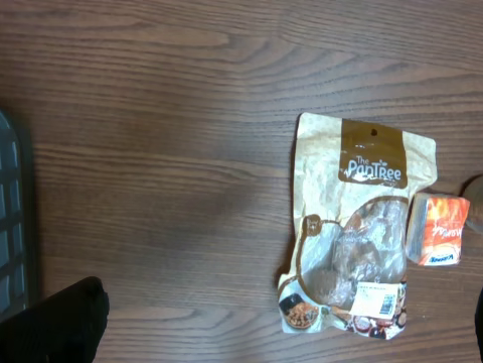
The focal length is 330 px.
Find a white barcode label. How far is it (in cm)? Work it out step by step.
Location: (375, 298)
Opposite edges: (372, 317), (376, 283)
Span in the image = sqrt((376 - 372)**2 + (317 - 283)**2) = 34 px
True span ~ 3.6 cm
Distance from the camera = focal length * true span / span in the image = 330 * 3.6 / 34 = 34.9 cm
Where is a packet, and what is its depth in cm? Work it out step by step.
Location: (364, 162)
Opposite edges: (345, 329), (370, 123)
Span in the image = sqrt((370 - 345)**2 + (329 - 123)**2) = 208 px
True span ~ 21.4 cm
Distance from the camera = focal length * true span / span in the image = 330 * 21.4 / 208 = 34.0 cm
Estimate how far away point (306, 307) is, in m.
0.332
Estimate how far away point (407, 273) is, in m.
0.372
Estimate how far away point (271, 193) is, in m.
0.341
